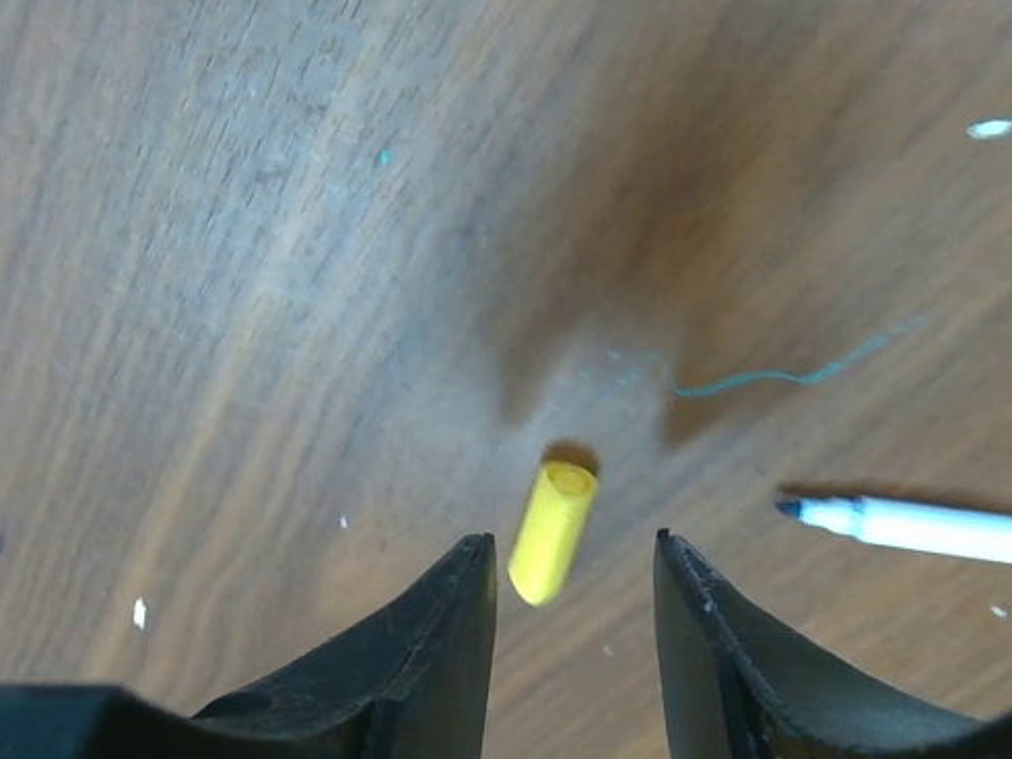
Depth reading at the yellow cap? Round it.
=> approx. 17 cm
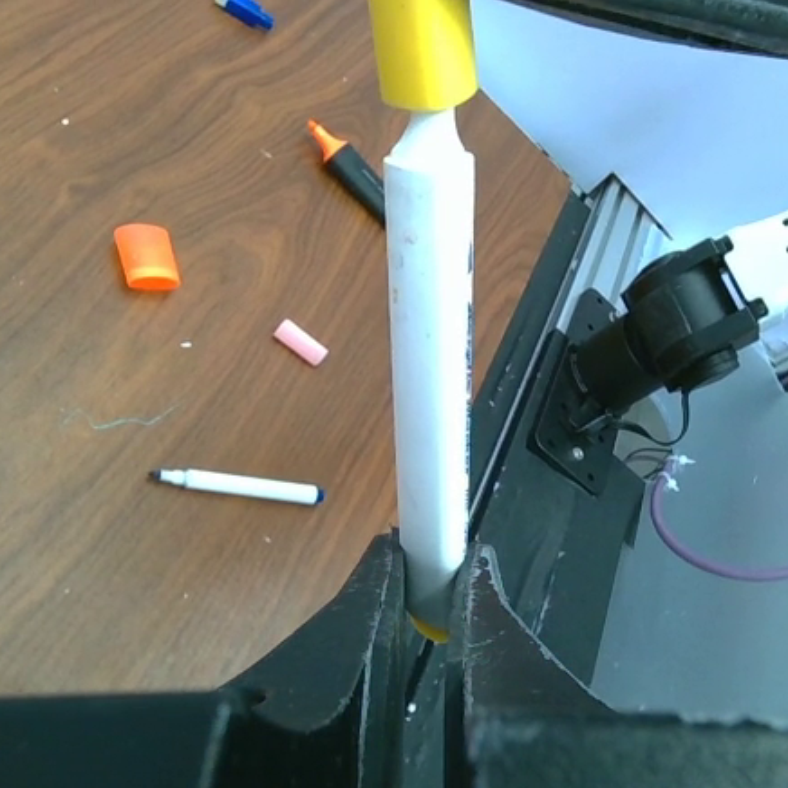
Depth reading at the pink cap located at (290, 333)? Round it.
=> approx. 40 cm
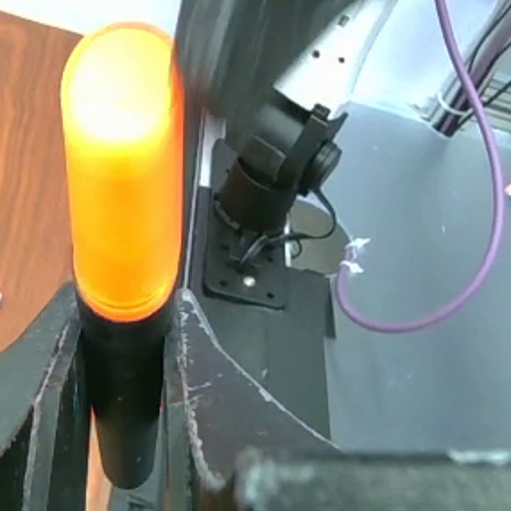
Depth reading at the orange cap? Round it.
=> approx. 8 cm
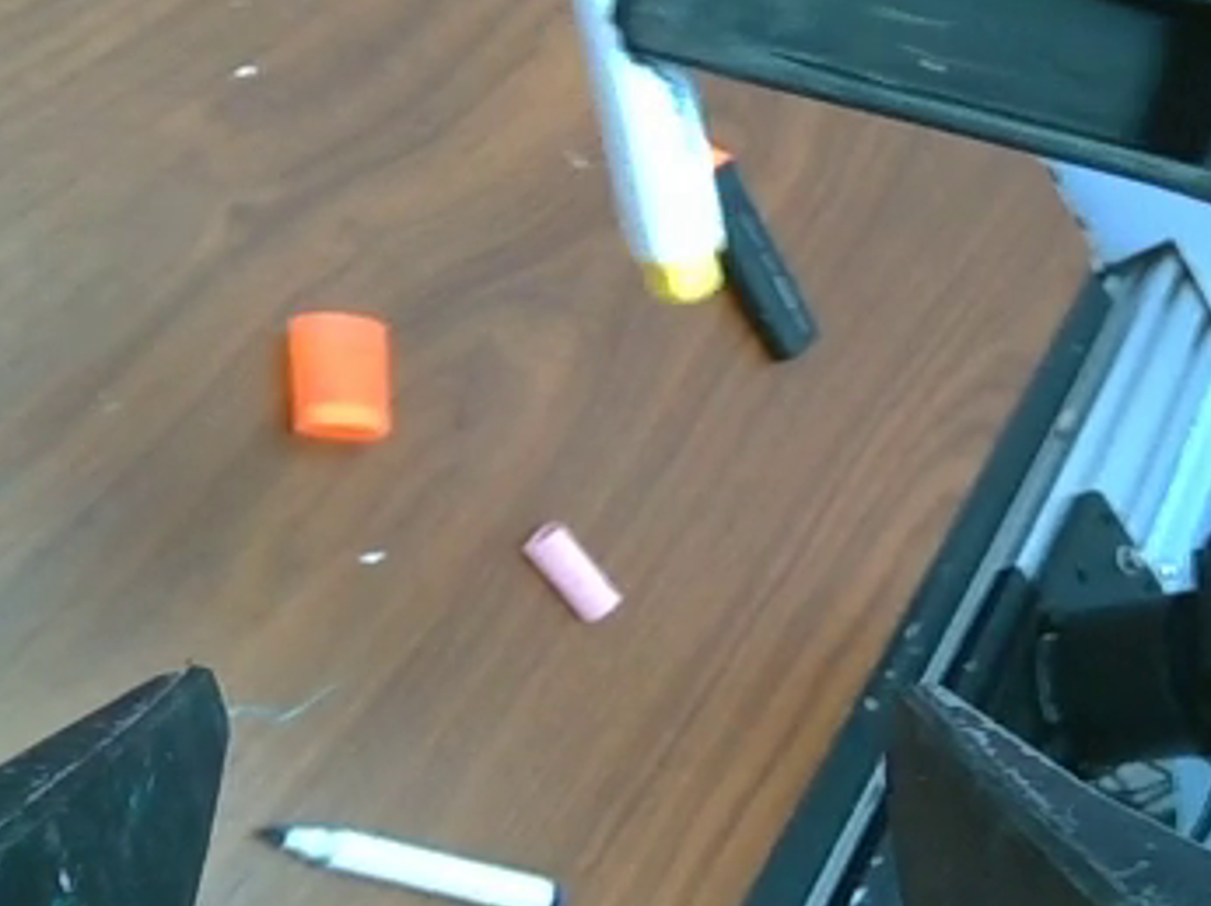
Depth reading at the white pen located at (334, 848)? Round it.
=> approx. 33 cm
